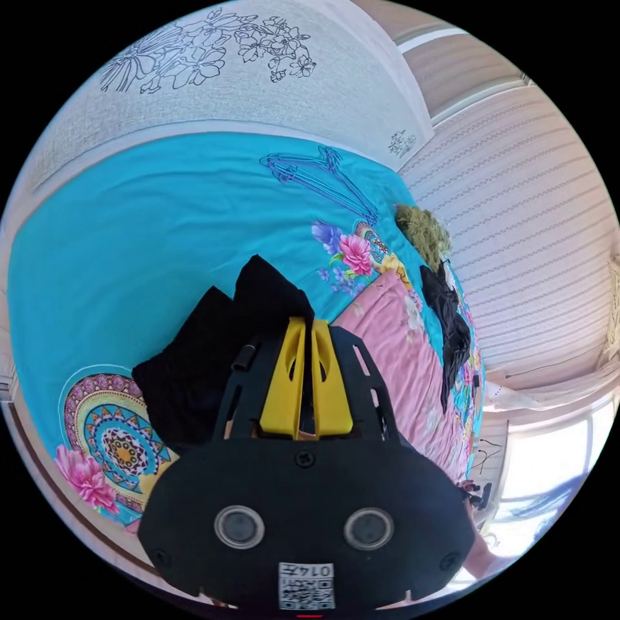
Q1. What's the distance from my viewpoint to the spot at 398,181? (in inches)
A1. Depth: 43.8 in.

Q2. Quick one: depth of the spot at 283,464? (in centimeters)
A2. The depth is 4.4 cm.

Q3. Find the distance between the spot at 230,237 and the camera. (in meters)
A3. The spot at 230,237 sits about 0.278 m away.

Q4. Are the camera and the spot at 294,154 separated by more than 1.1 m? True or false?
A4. false

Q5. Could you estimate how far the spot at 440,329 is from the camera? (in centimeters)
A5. 72.4 cm from the camera.

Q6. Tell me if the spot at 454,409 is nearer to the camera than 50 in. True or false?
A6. true

